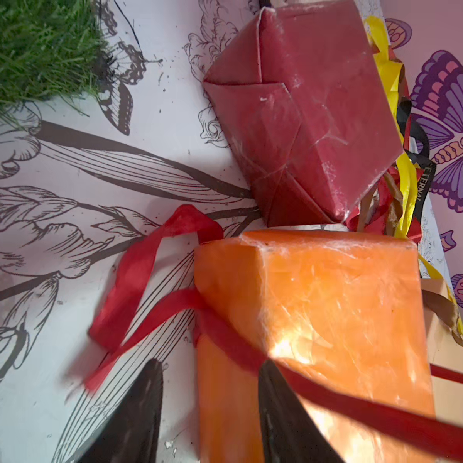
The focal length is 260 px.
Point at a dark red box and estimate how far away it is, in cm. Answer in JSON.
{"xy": [300, 108], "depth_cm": 16.5}
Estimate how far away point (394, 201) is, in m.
0.357
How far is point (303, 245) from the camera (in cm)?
12.9
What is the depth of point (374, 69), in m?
0.227
